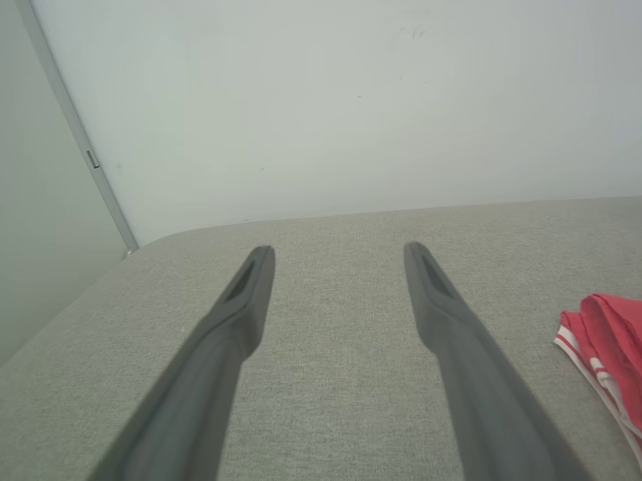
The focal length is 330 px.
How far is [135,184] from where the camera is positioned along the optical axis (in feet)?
2.45

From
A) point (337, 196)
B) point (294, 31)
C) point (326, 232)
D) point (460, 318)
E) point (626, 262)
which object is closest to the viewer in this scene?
point (460, 318)

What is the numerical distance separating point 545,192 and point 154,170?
0.81m

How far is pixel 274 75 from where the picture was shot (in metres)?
0.60

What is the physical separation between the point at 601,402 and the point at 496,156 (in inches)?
20.26

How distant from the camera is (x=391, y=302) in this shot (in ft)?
0.99

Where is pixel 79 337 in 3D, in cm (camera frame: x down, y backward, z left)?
(9.7, -35.2, 24.2)

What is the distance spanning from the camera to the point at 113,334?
0.34 m

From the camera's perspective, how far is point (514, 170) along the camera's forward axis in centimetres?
60.7

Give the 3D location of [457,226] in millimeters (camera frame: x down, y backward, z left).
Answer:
(-18, -411, -176)

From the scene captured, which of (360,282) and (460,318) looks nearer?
(460,318)

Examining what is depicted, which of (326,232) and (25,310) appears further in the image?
(25,310)

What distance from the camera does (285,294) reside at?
0.34m

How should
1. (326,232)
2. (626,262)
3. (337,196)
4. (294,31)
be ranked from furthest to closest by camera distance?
(337,196) > (294,31) > (326,232) > (626,262)

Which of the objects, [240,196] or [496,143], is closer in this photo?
[496,143]

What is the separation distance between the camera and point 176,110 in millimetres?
655

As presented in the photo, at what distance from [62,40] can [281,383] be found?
0.75 m

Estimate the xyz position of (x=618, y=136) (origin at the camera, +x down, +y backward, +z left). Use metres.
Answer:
(-0.197, -0.546, -0.561)

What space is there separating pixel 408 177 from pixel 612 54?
410 mm

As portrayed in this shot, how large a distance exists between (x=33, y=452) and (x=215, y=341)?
0.28m

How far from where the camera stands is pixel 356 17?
0.53 meters

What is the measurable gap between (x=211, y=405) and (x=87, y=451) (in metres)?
0.24

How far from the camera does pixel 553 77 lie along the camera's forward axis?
0.52 meters
